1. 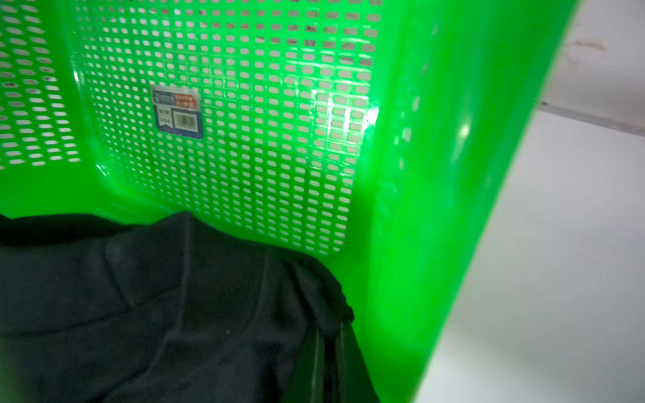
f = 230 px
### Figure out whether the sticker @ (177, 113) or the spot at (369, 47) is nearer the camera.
the spot at (369, 47)

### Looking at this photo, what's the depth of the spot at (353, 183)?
6.0 inches

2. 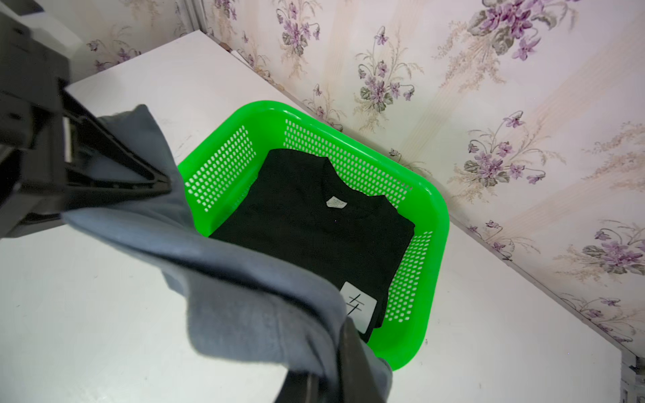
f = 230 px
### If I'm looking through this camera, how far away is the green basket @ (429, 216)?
14.0 inches

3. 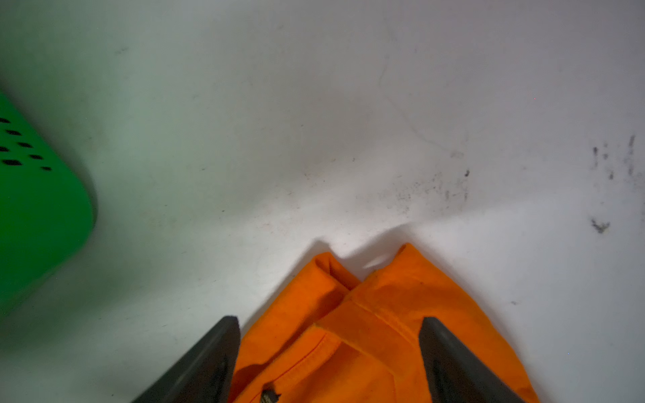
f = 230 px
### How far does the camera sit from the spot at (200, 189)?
5.4 inches

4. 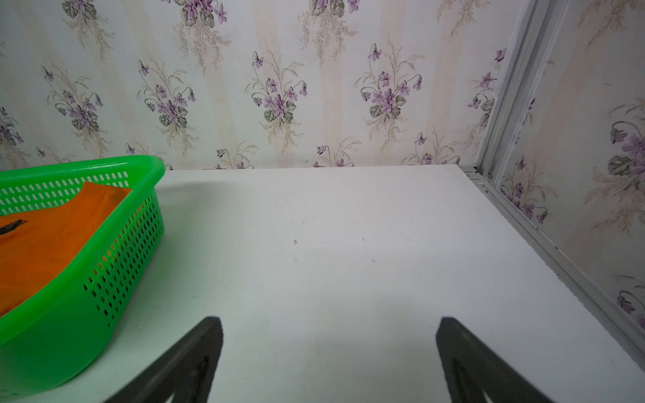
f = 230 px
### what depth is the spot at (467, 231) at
11.8 inches

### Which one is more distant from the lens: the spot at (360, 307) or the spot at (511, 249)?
the spot at (511, 249)

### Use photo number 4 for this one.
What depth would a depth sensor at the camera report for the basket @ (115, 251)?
8.4 inches

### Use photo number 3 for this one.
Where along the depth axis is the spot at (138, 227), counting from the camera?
5.7 inches

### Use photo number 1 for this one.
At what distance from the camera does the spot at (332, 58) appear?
5.3 inches

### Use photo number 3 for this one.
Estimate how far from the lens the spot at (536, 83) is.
4.4 inches

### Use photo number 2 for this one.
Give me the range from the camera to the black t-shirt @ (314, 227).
15.1 inches

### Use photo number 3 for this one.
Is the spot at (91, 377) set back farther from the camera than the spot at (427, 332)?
yes

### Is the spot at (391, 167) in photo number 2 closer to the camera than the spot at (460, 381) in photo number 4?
no

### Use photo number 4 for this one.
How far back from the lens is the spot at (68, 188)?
12.1 inches

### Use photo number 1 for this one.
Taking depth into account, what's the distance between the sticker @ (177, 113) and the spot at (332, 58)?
5.5 inches

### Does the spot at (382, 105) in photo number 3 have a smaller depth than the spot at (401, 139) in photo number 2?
yes

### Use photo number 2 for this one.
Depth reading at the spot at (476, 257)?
16.9 inches

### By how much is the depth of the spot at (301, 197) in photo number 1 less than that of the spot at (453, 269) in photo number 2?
9.5 inches

